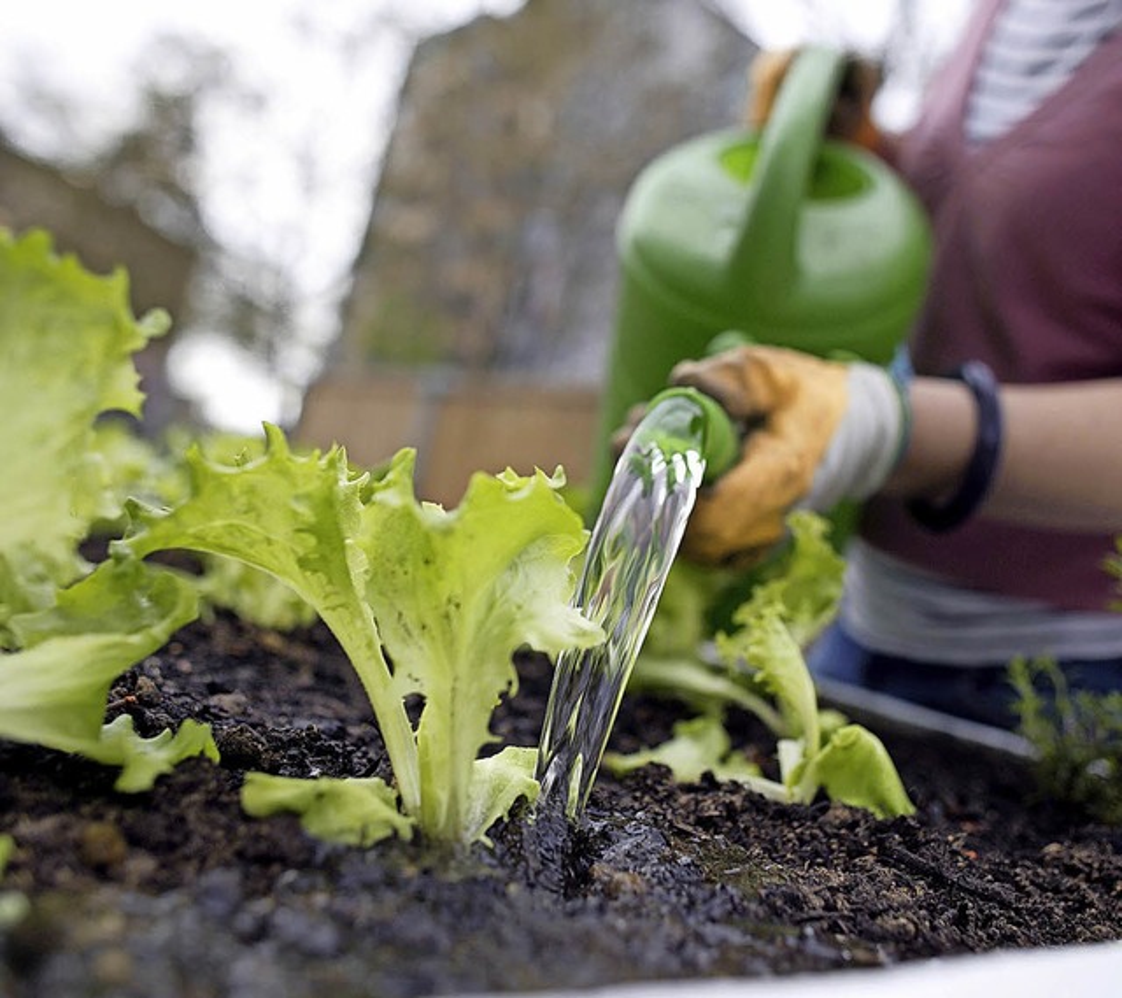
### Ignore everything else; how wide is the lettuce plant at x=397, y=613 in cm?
16.0 cm.

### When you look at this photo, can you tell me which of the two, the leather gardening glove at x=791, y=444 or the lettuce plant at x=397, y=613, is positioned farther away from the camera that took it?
The leather gardening glove.

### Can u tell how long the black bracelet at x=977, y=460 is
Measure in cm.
8.6 cm.

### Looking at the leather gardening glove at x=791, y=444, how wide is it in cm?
10.1 cm.

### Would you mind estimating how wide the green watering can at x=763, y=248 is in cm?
22.6 cm.

